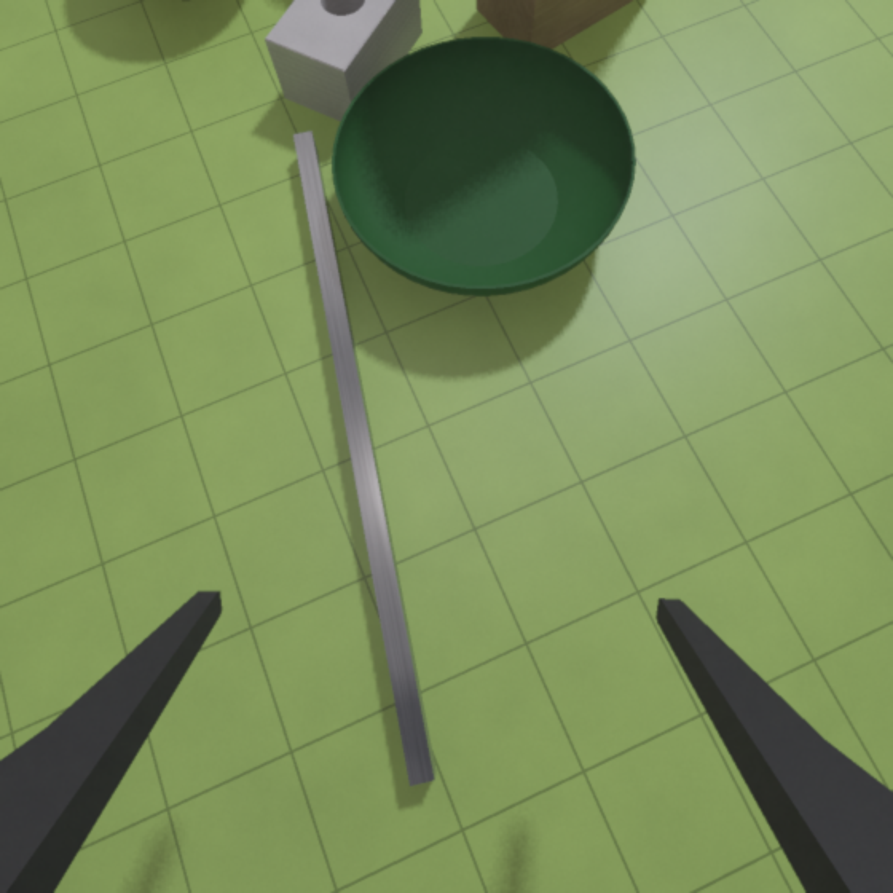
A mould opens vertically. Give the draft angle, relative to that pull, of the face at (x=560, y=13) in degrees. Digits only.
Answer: 0
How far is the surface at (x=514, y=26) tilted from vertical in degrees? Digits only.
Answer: 0
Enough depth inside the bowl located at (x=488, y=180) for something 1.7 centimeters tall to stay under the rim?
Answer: yep
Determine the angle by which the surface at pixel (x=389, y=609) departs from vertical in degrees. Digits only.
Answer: 90
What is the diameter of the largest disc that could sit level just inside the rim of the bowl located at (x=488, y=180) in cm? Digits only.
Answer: 11.6
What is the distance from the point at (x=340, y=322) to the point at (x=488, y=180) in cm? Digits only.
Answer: 9.3
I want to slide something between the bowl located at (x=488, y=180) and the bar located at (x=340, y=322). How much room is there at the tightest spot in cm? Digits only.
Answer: 1.2
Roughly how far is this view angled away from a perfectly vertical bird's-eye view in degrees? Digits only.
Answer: 16
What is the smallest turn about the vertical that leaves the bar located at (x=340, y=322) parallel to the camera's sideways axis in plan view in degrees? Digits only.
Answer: 78
